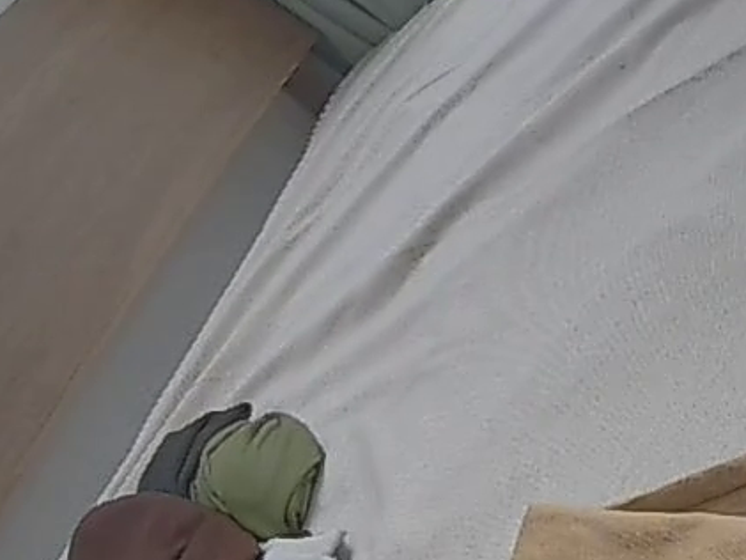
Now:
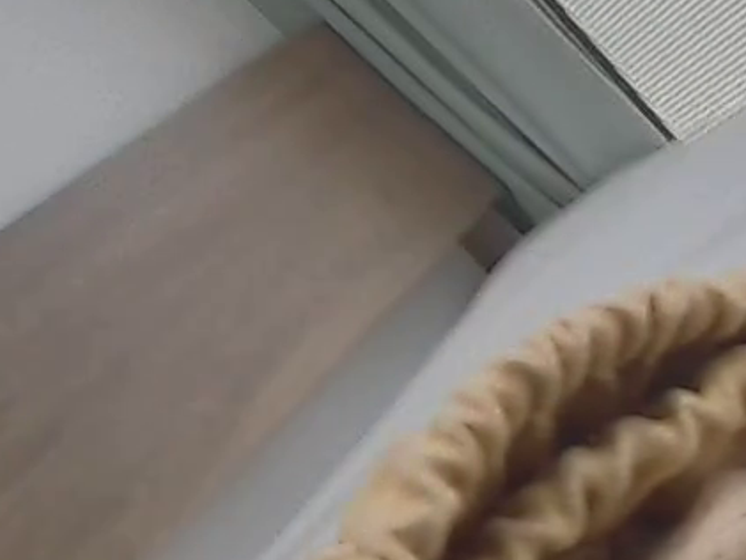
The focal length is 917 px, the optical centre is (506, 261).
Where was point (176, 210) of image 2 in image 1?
[33, 90]
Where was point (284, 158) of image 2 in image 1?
[119, 30]
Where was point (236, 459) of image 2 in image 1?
[130, 298]
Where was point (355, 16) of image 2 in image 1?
out of view
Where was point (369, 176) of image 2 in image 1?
[197, 35]
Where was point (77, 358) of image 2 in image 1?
out of view
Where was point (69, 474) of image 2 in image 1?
out of view
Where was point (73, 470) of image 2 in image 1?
out of view
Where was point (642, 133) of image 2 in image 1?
out of view
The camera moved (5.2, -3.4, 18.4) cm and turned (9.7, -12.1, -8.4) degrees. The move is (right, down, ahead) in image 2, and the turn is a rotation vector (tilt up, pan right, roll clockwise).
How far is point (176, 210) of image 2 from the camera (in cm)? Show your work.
Match in image 1: (33, 90)
Lens distortion: too large to triangulate
Depth by eye ≈ 111.1 cm
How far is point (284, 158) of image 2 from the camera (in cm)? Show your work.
Match in image 1: (119, 30)
Lens distortion: too large to triangulate
Depth by eye ≈ 122.9 cm
